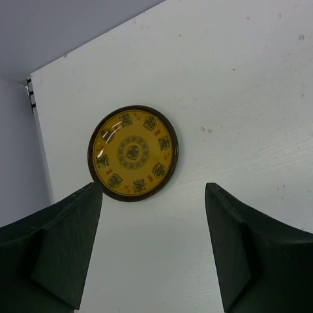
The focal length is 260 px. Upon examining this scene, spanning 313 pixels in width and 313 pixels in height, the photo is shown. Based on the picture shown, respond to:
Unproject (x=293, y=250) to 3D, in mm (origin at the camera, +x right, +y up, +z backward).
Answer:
(27, -18, -48)

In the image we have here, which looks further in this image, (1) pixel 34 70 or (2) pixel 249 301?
(1) pixel 34 70

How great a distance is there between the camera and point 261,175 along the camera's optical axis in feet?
1.140

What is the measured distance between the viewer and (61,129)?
1.575 feet

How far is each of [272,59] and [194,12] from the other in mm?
148

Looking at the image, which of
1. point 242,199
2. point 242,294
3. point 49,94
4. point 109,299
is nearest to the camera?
point 242,294

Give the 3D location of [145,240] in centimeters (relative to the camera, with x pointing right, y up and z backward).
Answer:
(-1.7, -13.1, -39.7)

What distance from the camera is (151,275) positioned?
388mm

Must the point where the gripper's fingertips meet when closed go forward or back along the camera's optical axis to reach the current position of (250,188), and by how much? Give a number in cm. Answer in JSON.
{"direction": "forward", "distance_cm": 20.2}

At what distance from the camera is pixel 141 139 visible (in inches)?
15.87

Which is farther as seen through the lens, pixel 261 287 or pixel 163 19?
pixel 163 19

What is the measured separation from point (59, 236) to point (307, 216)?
329 millimetres

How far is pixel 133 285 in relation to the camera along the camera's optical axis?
0.397m

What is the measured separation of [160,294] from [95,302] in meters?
0.121

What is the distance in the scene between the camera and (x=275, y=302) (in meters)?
0.063

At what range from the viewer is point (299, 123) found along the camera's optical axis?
33.8cm

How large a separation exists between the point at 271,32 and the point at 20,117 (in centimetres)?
46.9

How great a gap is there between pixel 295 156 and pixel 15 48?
0.484 meters

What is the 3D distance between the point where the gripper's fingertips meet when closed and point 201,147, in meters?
0.245

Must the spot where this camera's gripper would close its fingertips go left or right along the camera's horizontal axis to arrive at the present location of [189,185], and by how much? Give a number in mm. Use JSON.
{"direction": "right", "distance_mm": 52}

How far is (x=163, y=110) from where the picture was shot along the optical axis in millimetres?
410

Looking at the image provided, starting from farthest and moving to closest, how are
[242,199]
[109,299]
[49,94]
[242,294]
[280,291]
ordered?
[49,94]
[109,299]
[242,199]
[242,294]
[280,291]

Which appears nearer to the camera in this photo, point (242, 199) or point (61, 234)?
point (61, 234)

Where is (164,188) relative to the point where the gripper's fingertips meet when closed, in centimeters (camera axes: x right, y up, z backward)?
(1.4, -3.2, -24.6)

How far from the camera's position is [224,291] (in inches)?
4.12

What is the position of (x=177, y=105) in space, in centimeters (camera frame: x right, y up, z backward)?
(3.3, 8.0, -40.2)

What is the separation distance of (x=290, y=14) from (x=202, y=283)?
0.404 m
